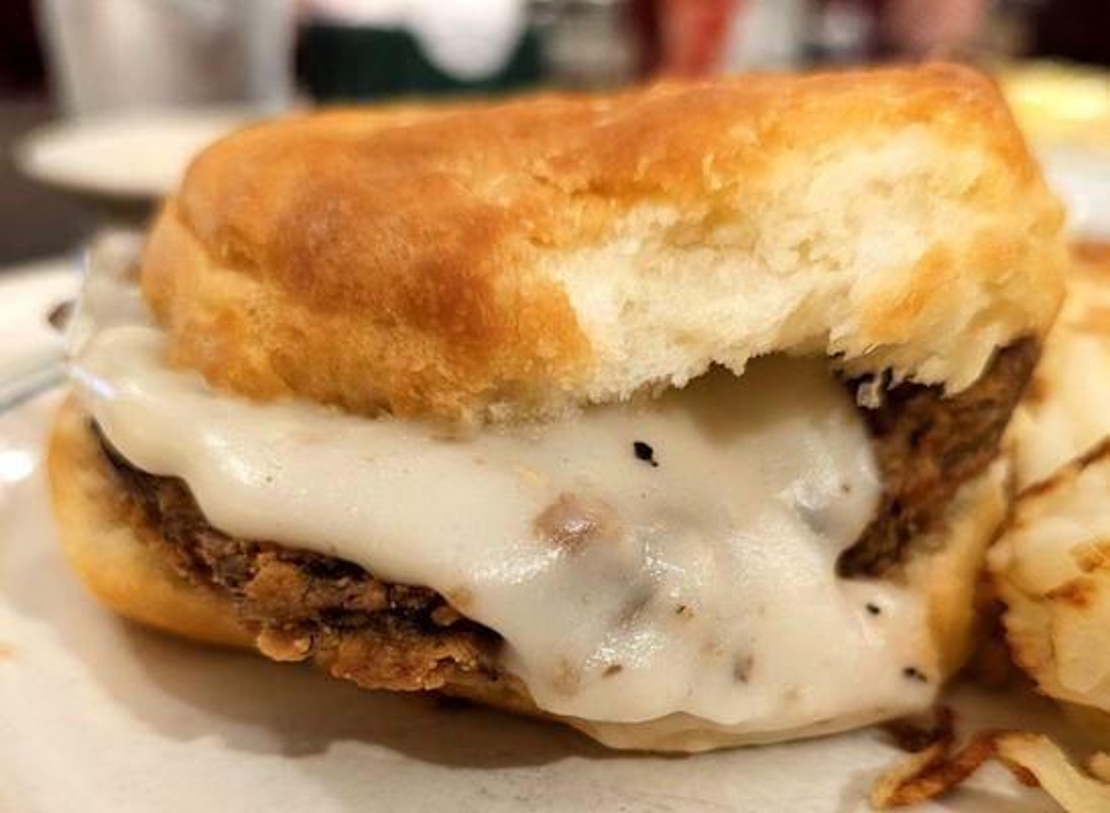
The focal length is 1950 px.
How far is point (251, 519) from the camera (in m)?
0.182
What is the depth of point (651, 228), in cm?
19.1
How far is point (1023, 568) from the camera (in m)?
0.189
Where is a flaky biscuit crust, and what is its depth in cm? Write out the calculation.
Position in the image: (606, 244)
Edge pixels: (143, 277), (1054, 212)
Span in pixels = √((1054 − 143)² + (277 − 212)²) = 913 px
Real span ≈ 9.0 cm
Distance from the camera = focal length × real span / span in pixels = 1950 × 9.0 / 913 = 19.2 cm
